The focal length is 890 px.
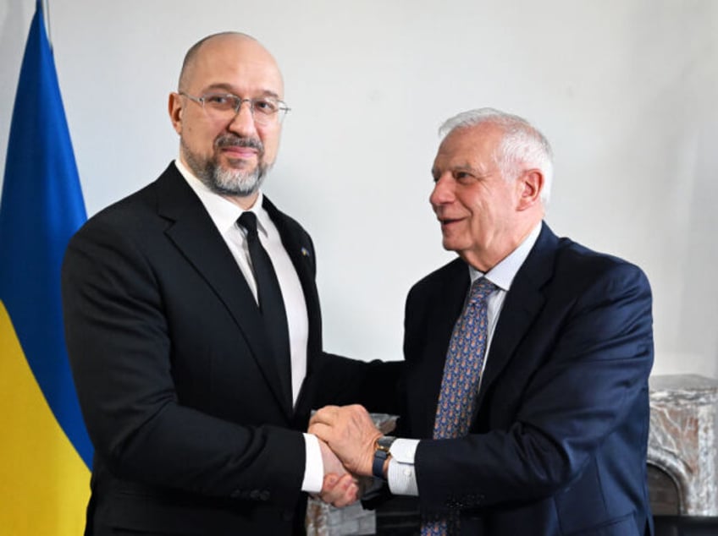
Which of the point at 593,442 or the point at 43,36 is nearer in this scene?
the point at 593,442

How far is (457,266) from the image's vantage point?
7.68 ft

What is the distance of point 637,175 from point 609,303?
2122 millimetres

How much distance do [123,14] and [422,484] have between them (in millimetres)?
2122

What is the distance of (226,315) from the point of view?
1915mm

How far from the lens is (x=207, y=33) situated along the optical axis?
3.25 metres

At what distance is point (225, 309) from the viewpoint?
192cm

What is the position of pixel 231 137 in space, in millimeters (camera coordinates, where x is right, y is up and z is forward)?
(-295, 303, 2053)

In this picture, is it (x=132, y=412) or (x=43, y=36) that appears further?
(x=43, y=36)

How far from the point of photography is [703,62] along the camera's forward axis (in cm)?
391

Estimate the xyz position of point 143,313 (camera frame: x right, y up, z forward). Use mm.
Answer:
(-449, -94, 1843)

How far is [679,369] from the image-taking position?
3992 millimetres

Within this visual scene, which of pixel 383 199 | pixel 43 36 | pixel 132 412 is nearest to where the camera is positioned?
pixel 132 412

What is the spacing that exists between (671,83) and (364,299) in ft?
5.50

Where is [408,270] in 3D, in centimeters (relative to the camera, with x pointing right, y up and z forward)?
(20, -1, 360)

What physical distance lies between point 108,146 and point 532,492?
2.05m

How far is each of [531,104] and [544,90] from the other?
9 centimetres

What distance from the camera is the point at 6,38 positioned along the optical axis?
3061 millimetres

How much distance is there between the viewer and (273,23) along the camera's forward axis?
334cm

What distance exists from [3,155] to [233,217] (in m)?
1.40

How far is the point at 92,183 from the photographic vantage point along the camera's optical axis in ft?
10.5

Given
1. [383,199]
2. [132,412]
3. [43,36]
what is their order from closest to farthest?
[132,412] → [43,36] → [383,199]

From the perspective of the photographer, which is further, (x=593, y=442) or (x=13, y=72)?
(x=13, y=72)
